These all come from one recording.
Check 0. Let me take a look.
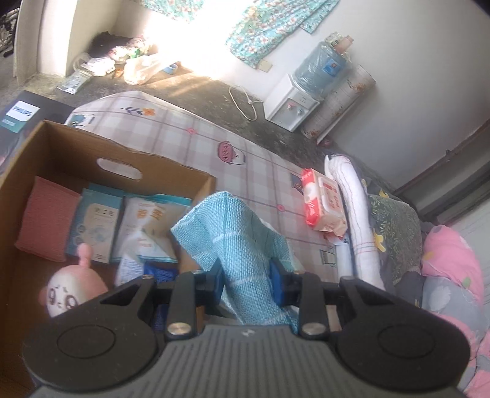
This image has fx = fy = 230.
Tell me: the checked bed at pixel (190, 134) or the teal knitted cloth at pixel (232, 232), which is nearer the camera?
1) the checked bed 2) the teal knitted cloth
2) the teal knitted cloth
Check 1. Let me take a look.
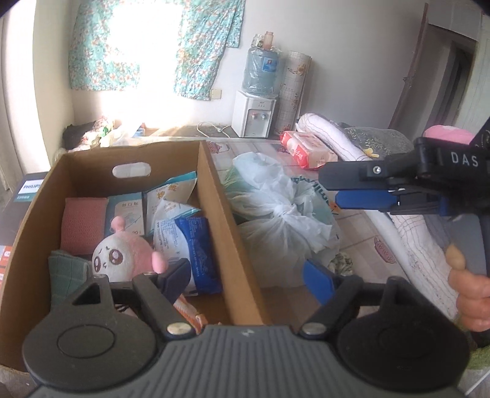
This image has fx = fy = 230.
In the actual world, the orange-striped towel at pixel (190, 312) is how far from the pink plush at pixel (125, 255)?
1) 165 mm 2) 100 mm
2) 100 mm
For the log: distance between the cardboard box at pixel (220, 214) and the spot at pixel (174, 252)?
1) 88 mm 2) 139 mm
1) 88 mm
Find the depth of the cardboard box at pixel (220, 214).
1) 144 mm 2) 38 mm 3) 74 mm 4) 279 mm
4) 279 mm
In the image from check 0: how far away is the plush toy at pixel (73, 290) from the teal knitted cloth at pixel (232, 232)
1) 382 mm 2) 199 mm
2) 199 mm
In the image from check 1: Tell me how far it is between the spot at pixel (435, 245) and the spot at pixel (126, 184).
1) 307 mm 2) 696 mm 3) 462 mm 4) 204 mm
2) 696 mm
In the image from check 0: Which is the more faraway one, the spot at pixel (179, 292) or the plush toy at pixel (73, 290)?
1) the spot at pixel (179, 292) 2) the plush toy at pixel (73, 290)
2) the plush toy at pixel (73, 290)
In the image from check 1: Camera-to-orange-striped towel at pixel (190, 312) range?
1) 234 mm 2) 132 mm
1) 234 mm
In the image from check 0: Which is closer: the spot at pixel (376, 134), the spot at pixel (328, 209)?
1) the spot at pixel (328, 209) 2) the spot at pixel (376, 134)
1) the spot at pixel (328, 209)
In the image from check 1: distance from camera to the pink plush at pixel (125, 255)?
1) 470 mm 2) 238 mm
2) 238 mm
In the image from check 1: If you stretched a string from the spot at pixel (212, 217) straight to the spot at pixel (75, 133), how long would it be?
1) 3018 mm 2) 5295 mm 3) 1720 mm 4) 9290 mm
3) 1720 mm
